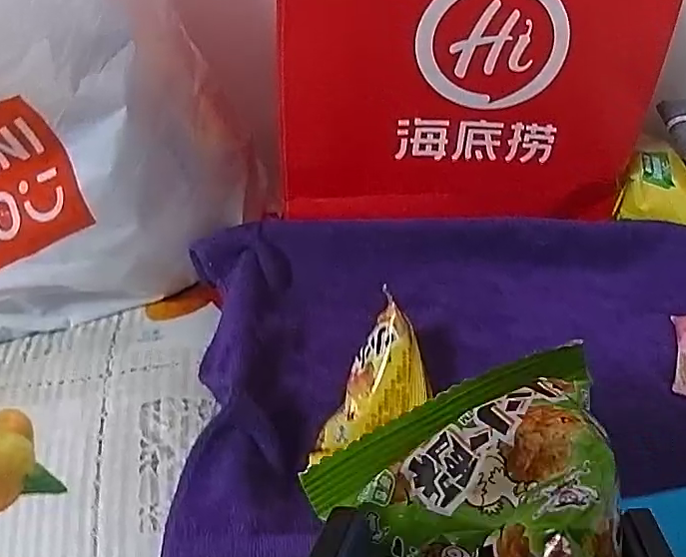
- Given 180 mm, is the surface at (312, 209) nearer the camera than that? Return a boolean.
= false
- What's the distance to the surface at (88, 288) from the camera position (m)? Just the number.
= 0.338
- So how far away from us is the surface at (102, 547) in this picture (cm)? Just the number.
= 25.3
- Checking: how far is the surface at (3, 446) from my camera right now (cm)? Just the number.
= 29.3
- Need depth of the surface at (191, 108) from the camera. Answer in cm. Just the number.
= 32.1
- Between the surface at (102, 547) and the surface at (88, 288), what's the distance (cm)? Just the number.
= 14.7
